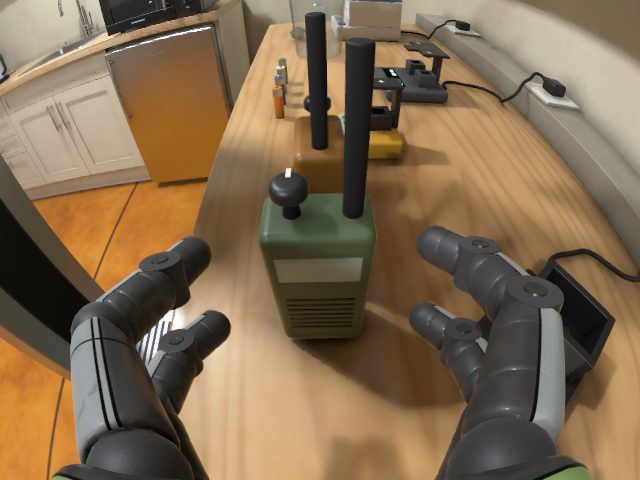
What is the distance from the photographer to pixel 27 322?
47.5cm

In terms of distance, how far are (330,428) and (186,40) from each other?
1.439 metres

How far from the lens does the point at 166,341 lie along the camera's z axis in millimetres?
116

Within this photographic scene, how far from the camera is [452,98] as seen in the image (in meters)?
0.490

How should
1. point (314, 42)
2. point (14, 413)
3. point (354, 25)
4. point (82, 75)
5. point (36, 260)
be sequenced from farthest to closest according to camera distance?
point (82, 75) > point (14, 413) > point (354, 25) > point (36, 260) > point (314, 42)

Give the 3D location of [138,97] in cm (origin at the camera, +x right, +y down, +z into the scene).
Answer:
(-86.5, -67.9, 126.0)

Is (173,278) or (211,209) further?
(211,209)

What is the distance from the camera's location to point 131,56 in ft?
3.603

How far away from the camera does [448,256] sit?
0.110m

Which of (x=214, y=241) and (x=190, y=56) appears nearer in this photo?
(x=214, y=241)

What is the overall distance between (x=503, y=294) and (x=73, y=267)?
2.975 ft

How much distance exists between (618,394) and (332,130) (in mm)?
325

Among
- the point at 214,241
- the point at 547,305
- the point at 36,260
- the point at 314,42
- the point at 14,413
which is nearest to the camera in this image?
the point at 547,305

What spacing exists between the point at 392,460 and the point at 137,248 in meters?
1.569

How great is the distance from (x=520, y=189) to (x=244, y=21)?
1.849 m

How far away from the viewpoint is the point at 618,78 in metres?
0.296

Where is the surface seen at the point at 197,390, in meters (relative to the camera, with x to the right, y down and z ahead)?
(-0.088, 0.108, 0.203)

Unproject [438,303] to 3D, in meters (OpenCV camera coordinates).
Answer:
(0.096, 0.051, 0.244)

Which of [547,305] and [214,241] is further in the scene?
[214,241]

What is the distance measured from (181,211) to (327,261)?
1.601 m

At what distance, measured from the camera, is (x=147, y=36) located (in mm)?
1124

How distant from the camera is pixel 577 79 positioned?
0.391 m

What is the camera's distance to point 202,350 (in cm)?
12.2
